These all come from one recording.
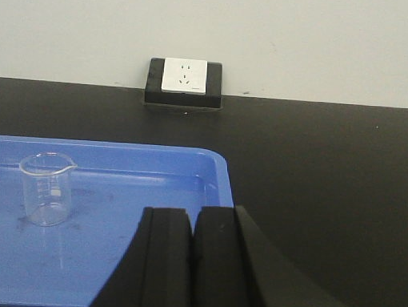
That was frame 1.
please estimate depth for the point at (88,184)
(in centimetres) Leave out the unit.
46.0
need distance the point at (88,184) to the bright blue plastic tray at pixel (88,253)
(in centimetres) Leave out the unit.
11.2
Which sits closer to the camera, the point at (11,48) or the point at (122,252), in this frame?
point at (122,252)
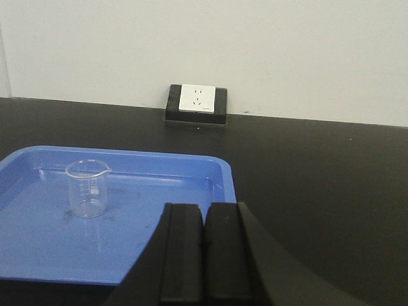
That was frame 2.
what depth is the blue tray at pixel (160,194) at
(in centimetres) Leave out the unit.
44.5
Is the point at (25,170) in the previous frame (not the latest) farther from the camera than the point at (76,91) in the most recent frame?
No
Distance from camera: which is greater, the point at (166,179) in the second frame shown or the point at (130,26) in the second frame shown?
point at (130,26) in the second frame shown
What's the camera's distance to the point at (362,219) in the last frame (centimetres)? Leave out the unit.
43.6
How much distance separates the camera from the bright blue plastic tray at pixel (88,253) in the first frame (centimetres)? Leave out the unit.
36.6
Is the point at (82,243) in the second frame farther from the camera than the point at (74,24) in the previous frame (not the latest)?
No
